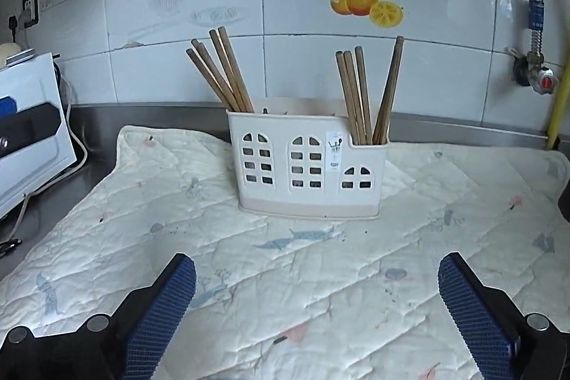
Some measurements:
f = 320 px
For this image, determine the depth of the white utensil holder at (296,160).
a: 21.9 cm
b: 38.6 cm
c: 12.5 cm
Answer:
b
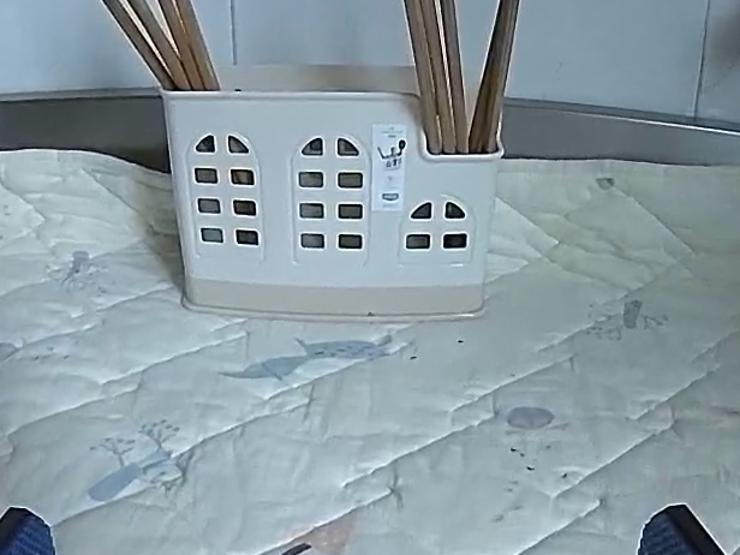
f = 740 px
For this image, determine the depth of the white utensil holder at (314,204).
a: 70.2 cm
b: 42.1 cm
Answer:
b
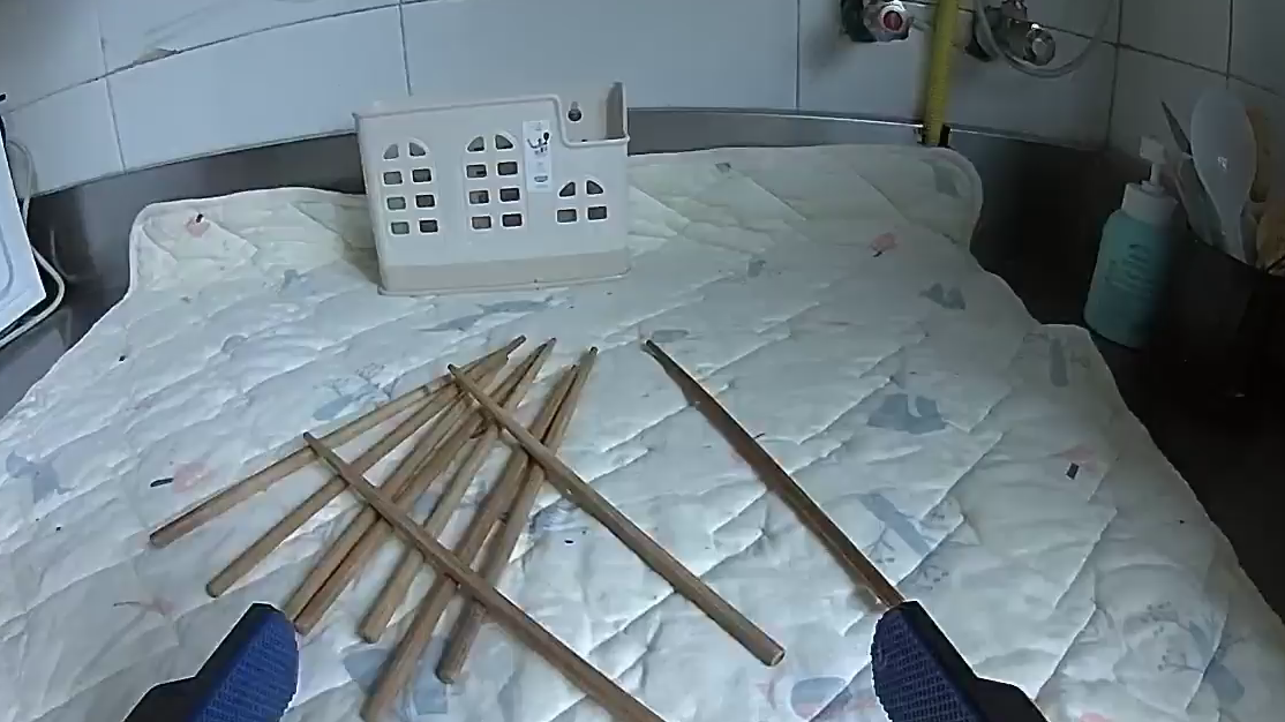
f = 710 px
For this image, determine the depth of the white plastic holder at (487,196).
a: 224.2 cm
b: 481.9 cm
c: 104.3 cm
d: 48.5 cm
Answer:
d
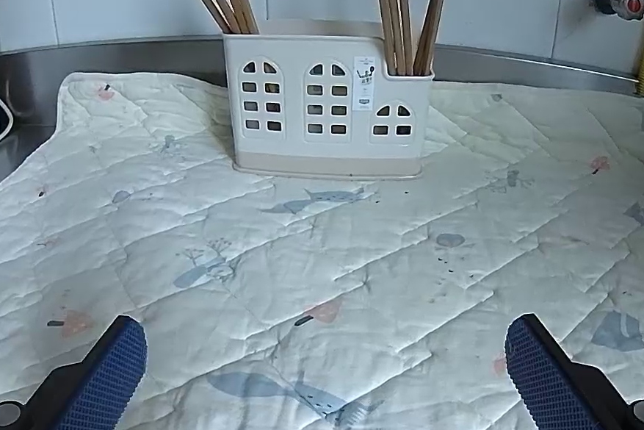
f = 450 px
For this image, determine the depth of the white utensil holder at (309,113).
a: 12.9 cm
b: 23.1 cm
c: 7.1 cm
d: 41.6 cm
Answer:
d
